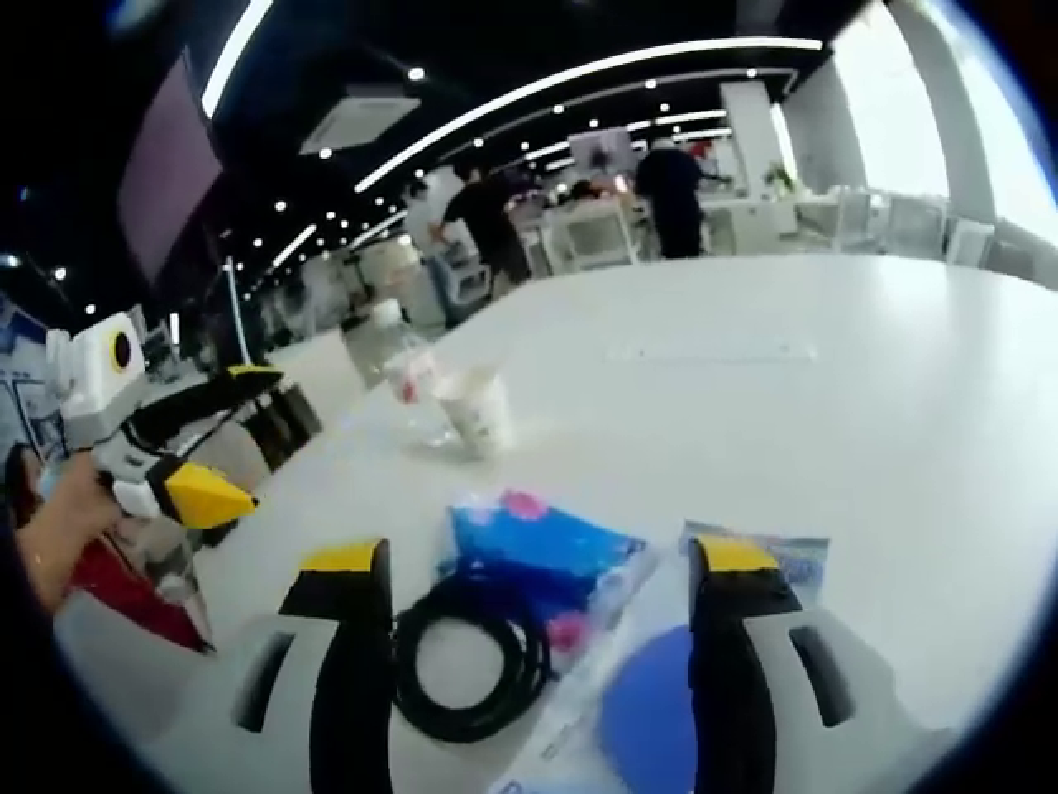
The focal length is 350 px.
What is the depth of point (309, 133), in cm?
195.5
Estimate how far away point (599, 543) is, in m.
0.203
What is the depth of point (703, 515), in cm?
21.8
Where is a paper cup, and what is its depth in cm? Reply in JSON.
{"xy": [471, 396], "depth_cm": 31.8}
